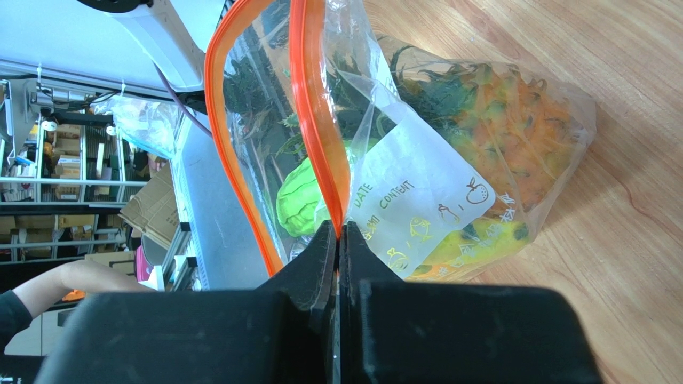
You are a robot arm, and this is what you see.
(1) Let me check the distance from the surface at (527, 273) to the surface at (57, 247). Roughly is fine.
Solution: 5469 millimetres
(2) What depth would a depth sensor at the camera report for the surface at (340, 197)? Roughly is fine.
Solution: 133 millimetres
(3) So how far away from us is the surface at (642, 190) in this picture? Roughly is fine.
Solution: 222 millimetres
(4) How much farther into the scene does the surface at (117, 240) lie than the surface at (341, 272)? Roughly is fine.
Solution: 4485 millimetres
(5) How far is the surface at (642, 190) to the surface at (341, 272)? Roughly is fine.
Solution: 235 millimetres
